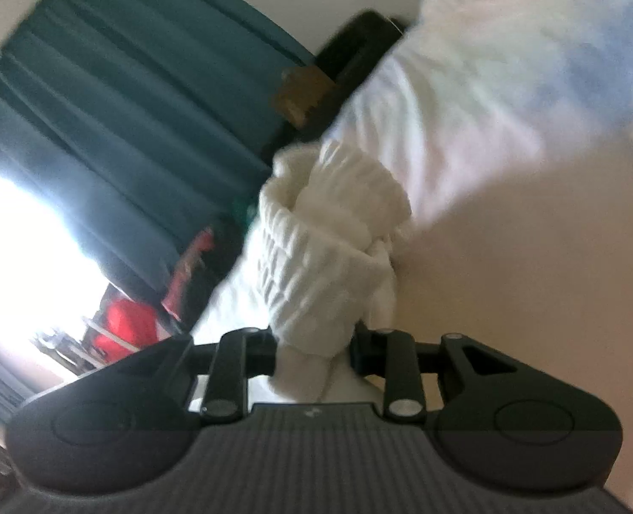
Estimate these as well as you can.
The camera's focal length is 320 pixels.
(1) Guess how far the bedsheet at pixel <499, 105> is from the lens. [cm]
Solution: 24.7 cm
(2) Is the spot at pixel <560, 200> or the spot at pixel <75, 361> the nearer one?
Solution: The spot at pixel <560, 200>
(3) What is the depth value of the spot at pixel <186, 77> in cm?
Solution: 128.7 cm
(4) Which would the camera see as farther away: the spot at pixel <437, 89> or the spot at pixel <327, 18>?
Solution: The spot at pixel <327, 18>
(5) At what distance from the camera does the spot at pixel <102, 112> appear in cm?
Solution: 116.7 cm
